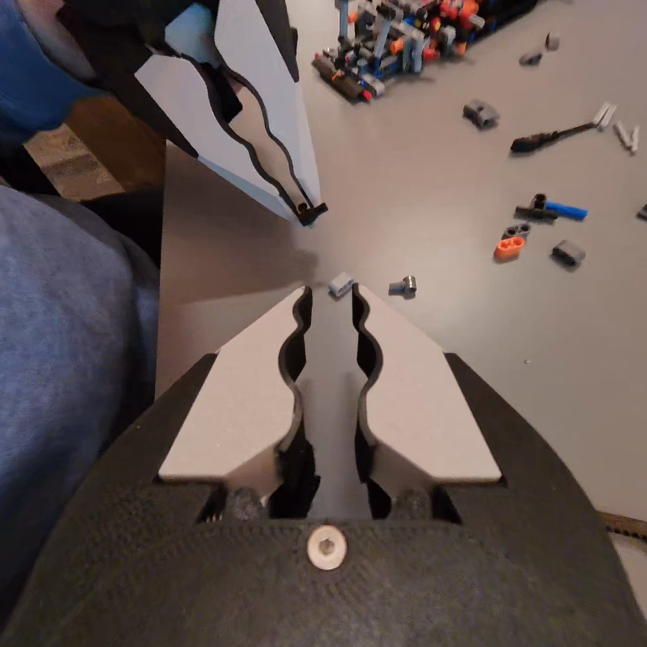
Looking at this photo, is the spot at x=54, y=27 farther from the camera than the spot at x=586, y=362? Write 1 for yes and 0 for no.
1
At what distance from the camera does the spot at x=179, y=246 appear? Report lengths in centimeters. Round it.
24 centimeters.
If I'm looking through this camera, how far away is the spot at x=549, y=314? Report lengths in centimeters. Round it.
18 centimeters.
